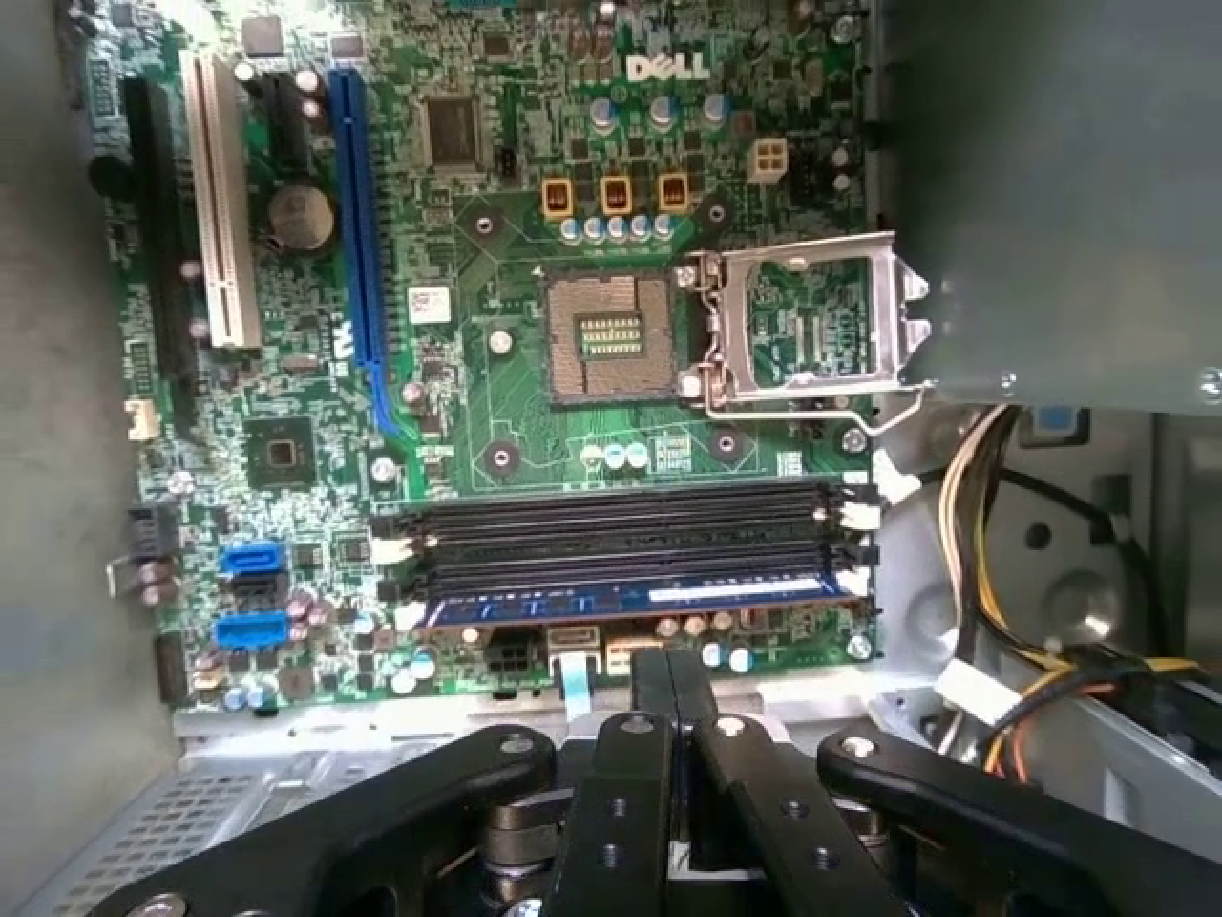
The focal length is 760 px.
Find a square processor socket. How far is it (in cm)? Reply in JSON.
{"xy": [608, 319], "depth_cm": 24.7}
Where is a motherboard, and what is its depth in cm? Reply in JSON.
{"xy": [422, 234], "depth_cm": 24.3}
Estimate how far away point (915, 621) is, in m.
0.275
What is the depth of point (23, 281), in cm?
20.7
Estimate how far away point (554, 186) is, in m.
0.238
